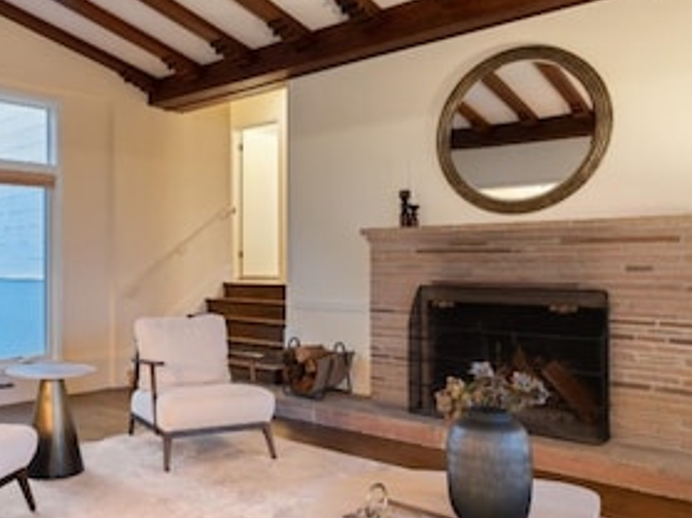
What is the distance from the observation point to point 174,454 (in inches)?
168

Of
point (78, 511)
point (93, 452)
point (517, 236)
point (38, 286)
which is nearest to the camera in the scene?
point (78, 511)

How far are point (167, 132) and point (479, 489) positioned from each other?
5669 millimetres

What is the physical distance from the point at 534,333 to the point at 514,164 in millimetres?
1137

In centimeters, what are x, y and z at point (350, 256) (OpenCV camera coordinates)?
(-1, -2, 586)

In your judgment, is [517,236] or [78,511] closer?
[78,511]

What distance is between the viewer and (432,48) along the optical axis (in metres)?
5.41

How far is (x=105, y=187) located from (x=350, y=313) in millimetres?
2650

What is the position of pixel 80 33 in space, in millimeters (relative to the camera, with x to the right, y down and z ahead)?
(-2397, -2046, 5941)

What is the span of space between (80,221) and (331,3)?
9.70ft

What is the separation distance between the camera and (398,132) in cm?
559

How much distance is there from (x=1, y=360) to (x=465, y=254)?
3887 mm

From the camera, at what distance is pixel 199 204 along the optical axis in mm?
7396

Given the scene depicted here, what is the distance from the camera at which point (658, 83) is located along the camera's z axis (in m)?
4.67

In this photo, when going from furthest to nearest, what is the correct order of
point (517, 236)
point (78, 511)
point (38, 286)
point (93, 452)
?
point (38, 286), point (517, 236), point (93, 452), point (78, 511)

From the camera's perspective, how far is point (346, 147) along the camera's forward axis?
19.2 feet

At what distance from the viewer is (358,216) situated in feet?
19.0

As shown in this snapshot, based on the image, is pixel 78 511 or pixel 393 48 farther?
pixel 393 48

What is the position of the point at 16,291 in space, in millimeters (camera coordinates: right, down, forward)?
(-2934, 290, 5755)

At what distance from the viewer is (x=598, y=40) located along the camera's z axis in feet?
15.8

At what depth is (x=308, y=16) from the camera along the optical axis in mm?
5441

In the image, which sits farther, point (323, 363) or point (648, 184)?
point (323, 363)

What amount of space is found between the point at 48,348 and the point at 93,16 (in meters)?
2.95
